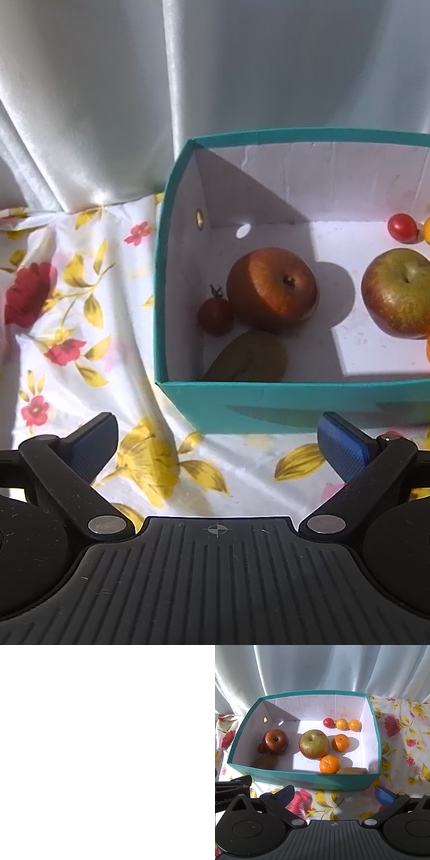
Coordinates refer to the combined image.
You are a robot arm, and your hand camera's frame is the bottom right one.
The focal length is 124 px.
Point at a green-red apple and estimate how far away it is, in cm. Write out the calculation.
Location: (313, 744)
Opposite edges: (298, 743), (329, 745)
Size in pixels = sqrt((329 - 298)**2 + (745 - 743)**2) = 31 px
Actual size ~ 6.7 cm
Depth = focal length * actual size / size in pixels = 124 * 6.7 / 31 = 26.8 cm
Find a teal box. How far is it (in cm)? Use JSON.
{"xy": [306, 777], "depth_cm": 18.5}
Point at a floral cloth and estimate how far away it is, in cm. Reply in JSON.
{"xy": [423, 752], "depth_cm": 31.1}
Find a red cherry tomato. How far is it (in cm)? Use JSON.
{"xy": [328, 722], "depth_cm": 32.9}
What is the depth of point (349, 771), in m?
0.25
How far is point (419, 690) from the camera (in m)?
0.38
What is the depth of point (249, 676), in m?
0.25
